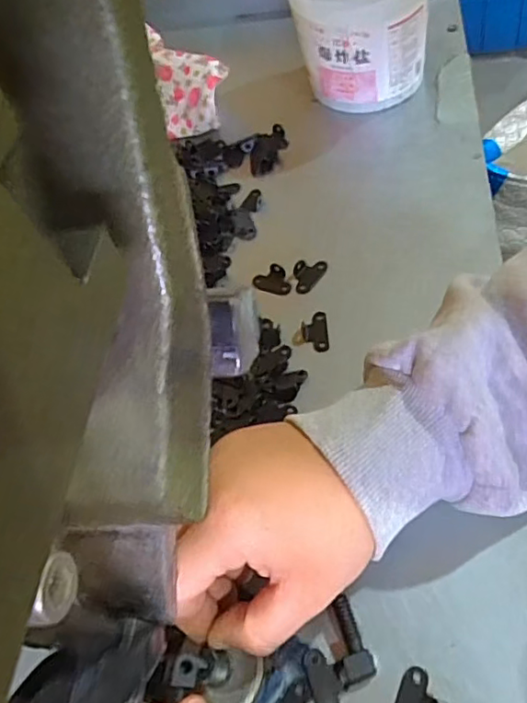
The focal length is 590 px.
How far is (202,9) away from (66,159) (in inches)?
22.52

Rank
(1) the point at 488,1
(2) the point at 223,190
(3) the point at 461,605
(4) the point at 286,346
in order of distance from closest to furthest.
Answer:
(3) the point at 461,605 → (4) the point at 286,346 → (2) the point at 223,190 → (1) the point at 488,1

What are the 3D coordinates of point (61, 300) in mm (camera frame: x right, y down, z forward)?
(-31, -8, 96)

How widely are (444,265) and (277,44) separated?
1.072ft

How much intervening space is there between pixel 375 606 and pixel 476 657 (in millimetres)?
50

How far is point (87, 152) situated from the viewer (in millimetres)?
125

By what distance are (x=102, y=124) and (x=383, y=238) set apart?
31.2 cm

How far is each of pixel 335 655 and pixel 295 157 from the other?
1.164ft

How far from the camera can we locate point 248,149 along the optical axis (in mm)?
483

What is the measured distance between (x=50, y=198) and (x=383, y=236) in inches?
12.31

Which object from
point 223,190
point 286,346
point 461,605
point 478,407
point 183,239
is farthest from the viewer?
point 223,190

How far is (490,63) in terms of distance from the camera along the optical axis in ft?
5.732

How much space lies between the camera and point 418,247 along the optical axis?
400 mm

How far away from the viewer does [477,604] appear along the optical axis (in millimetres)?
280

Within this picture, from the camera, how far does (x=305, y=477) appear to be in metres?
0.242

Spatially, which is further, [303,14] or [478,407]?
[303,14]

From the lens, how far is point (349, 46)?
1.403 ft

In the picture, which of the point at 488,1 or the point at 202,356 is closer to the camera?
the point at 202,356

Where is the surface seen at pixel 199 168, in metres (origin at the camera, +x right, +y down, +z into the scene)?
(-0.053, -0.152, 0.485)

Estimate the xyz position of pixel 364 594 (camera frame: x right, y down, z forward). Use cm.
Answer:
(5.0, 11.8, 29.1)

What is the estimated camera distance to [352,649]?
0.898 feet

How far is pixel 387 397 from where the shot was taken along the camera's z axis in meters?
0.263
